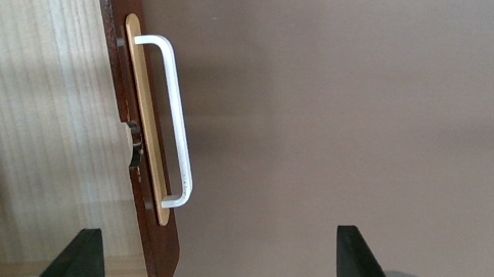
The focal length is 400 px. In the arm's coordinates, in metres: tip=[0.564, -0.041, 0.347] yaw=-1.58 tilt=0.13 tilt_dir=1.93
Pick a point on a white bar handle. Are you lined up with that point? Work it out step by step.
White bar handle: at (180, 133)
Going straight down, the gripper lands at: (269, 69)
Error right in the picture ~ -0.072 m
Error up in the picture ~ -0.032 m
Picture right, in the arm's axes = (cos(yaw), sin(yaw)) = (cos(-1.58), sin(-1.58)) = (-0.009, -1.000)
Picture up, in the arm's axes = (-sin(yaw), cos(yaw)) = (1.000, -0.009)
Move = error right * picture right + error up * picture up = -0.072 * (-0.009, -1.000) + (-0.032) * (1.000, -0.009) = (-0.031, 0.072) m
New position = tip + move = (0.564, -0.041) + (-0.031, 0.072) = (0.533, 0.031) m
Distance to move = sqrt((-0.031)**2 + 0.072**2) = 0.078 m
Lined up (within 0.02 m)? 0.078 >= 0.02, so no
